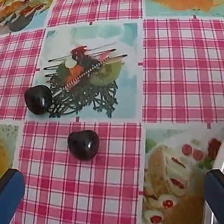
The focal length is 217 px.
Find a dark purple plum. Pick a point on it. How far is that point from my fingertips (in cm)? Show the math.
Where the fingertips would meet: at (114, 169), depth ≈ 12.9 cm
Dark purple plum: at (82, 144), depth ≈ 17.8 cm
Forward = object depth - fingertip depth = 17.8 - 12.9 = 4.9 cm
Right of the fingertips ≈ -2.6 cm
Down from the fingertips ≈ -0.7 cm
Distance = √(forward² + right² + down²) = √(4.9² + (-2.6)² + (-0.7)²) = 5.6 cm
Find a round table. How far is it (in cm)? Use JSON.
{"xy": [198, 65], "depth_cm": 20.5}
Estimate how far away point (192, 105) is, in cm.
19.3
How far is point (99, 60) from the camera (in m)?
0.229
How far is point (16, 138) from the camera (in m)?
0.215
